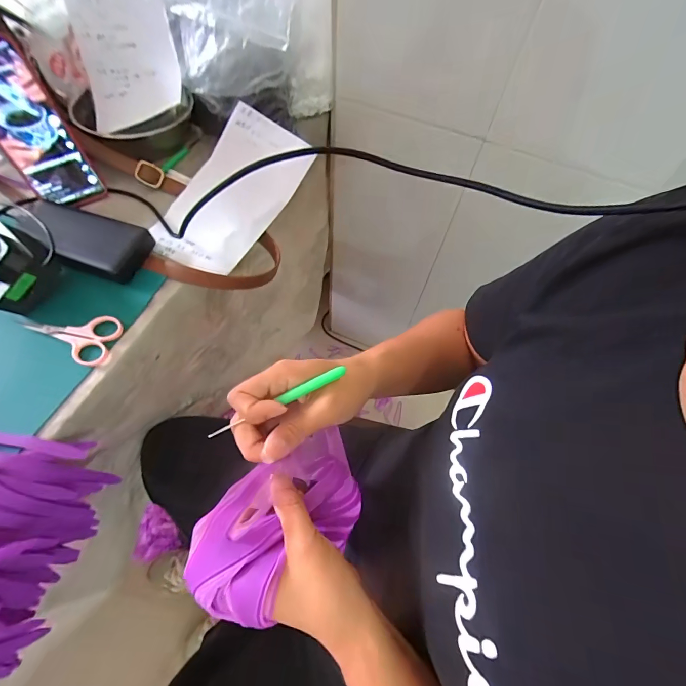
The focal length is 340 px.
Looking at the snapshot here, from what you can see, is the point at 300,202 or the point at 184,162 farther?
the point at 300,202

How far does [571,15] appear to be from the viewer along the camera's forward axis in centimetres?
41.8

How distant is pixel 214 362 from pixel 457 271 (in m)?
0.632

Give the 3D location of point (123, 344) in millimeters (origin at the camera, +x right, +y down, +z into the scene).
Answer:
(-237, 2, 363)

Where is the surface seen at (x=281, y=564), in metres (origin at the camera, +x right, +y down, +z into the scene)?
(-0.041, 0.150, 0.221)

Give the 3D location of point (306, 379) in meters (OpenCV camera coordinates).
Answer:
(-0.028, 0.029, 0.260)

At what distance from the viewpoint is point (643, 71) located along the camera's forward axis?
50.2 centimetres

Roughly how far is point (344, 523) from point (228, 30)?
0.580 m

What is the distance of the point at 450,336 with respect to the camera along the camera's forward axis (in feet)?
1.282

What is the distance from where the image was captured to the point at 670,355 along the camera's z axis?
18.1cm

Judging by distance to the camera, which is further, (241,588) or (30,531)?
(30,531)

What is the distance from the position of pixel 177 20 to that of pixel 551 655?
2.306 ft

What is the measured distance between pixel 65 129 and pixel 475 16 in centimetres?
49.5

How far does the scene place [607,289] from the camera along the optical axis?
212mm

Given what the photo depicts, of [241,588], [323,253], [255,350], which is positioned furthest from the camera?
[323,253]

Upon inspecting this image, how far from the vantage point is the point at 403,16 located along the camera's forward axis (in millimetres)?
372

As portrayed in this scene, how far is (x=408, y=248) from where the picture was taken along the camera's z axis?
0.829 meters

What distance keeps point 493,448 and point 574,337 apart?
3.57 inches

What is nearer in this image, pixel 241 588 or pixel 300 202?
pixel 241 588

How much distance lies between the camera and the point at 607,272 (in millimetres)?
215

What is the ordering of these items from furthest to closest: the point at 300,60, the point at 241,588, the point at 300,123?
the point at 300,123 → the point at 300,60 → the point at 241,588

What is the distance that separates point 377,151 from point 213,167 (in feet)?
0.995

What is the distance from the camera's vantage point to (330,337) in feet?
3.986
